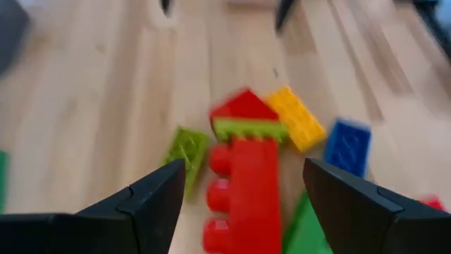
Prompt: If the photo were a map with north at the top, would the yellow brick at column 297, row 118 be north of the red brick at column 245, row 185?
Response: yes

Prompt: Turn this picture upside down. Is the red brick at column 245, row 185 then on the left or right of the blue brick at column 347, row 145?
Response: right

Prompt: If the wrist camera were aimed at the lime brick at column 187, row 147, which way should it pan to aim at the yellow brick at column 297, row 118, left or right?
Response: right

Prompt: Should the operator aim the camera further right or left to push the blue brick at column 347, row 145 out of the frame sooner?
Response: left

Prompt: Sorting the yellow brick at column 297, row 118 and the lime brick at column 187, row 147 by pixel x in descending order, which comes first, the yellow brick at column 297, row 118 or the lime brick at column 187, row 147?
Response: the yellow brick

